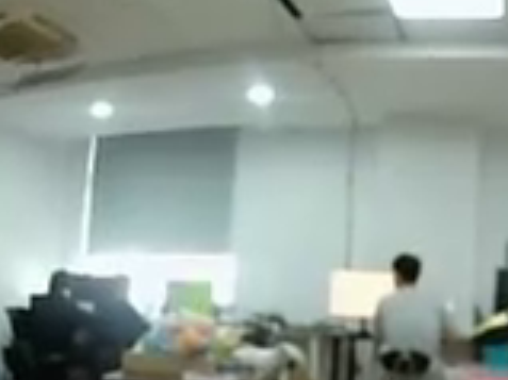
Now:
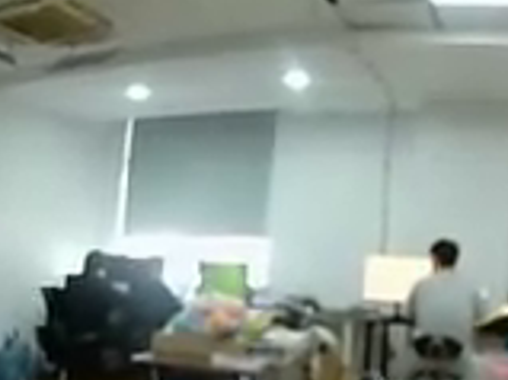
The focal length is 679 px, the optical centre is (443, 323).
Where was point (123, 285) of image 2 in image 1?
[88, 305]
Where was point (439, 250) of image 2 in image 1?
[401, 265]
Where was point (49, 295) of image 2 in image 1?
[14, 315]
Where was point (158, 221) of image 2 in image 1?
[121, 240]
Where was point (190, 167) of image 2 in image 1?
[153, 184]
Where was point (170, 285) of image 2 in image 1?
[136, 304]
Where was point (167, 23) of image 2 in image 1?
[131, 39]
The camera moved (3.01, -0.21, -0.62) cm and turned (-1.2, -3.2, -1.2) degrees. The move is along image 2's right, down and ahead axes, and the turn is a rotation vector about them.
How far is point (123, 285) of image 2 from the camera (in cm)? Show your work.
In image 1: (88, 305)
Lens distortion: too large to triangulate
Estimated depth ≈ 526.3 cm
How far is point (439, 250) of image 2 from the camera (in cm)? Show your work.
In image 1: (401, 265)
Lens distortion: small
Without the rotation = (401, 265) rotated by (1.2, 3.2, 1.2) degrees = (440, 250)
Parallax in x = 440 - 439 = 1 px, too small to triangulate
Estimated depth ≈ 439.7 cm
